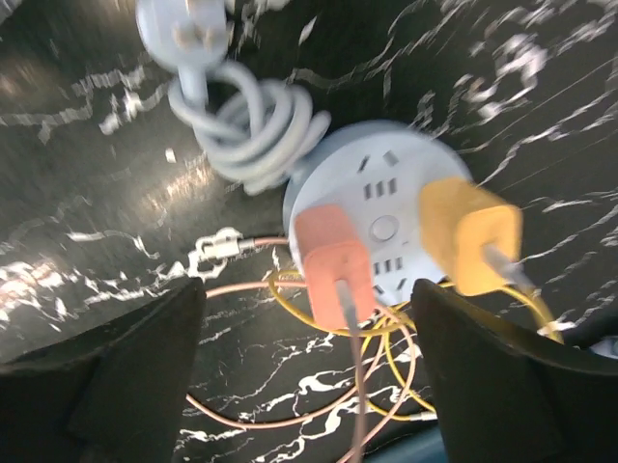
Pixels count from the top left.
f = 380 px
depth from camera for the spot at (x=20, y=367)
A) 64 millimeters
B) 40 millimeters
C) 165 millimeters
D) 102 millimeters
-> A) 64 millimeters
For the spot at (x=33, y=37) and the spot at (x=444, y=389), which is farther from the camera?
A) the spot at (x=33, y=37)
B) the spot at (x=444, y=389)
-> A) the spot at (x=33, y=37)
Is the separation between the spot at (x=169, y=113) and the camera under 100 millimeters?
A) Yes
B) No
-> B) No
